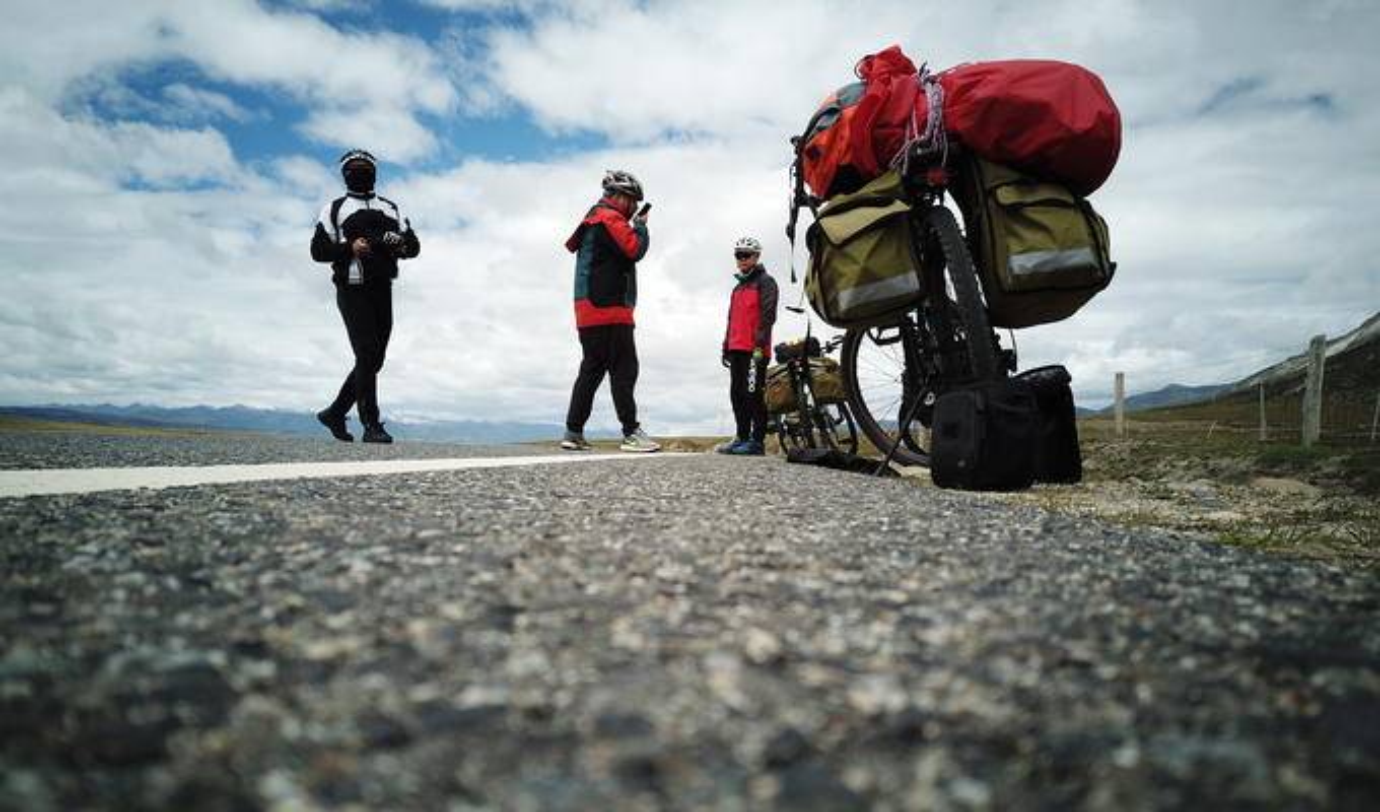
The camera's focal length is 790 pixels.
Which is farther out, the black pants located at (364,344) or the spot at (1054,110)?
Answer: black pants located at (364,344)
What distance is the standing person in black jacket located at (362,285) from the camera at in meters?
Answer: 4.74
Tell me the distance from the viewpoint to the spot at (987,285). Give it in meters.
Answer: 2.93
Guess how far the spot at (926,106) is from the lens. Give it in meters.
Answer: 2.91
